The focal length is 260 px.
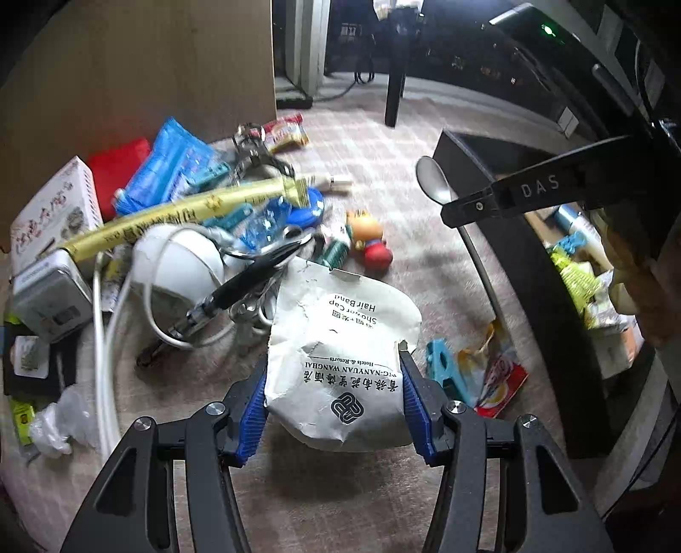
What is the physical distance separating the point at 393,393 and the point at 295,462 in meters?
0.083

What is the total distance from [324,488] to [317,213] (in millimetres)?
191

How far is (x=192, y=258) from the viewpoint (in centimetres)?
12.8

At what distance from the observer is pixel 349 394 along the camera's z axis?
94 millimetres

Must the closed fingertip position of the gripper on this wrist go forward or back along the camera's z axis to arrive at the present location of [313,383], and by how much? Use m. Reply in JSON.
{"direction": "back", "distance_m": 0.036}

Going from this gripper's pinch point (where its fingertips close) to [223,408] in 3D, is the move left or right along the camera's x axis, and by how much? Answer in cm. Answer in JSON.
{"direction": "left", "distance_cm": 3.9}

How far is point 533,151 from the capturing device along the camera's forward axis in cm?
26.9

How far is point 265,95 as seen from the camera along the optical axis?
0.764 ft

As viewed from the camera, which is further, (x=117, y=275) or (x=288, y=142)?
(x=288, y=142)

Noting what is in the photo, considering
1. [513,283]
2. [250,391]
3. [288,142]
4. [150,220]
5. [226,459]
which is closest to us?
[226,459]

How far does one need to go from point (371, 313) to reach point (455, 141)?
0.702 feet

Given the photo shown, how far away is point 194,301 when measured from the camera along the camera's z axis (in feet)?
0.422

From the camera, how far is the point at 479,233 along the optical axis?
22.3 cm

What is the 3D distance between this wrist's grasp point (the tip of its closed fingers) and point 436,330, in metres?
0.080

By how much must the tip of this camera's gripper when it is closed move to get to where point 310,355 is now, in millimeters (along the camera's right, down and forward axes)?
(-11, -8, -30)

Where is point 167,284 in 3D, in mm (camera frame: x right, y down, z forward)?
(-91, -2, 117)

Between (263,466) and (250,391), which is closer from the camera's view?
(250,391)

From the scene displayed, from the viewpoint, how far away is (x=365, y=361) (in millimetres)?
101

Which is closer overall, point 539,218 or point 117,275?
point 117,275

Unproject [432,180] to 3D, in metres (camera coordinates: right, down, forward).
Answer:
(0.080, -0.092, 0.203)

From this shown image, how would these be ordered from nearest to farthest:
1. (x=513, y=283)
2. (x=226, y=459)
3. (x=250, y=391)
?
(x=226, y=459)
(x=250, y=391)
(x=513, y=283)

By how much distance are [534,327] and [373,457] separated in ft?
0.556

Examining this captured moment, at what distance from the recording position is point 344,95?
33.9 centimetres

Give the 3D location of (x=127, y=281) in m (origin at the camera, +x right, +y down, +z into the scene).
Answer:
(-0.148, -0.004, 0.138)

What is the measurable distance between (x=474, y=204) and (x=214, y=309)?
0.539ft

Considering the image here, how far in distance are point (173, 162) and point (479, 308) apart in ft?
0.948

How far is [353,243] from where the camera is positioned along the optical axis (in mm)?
189
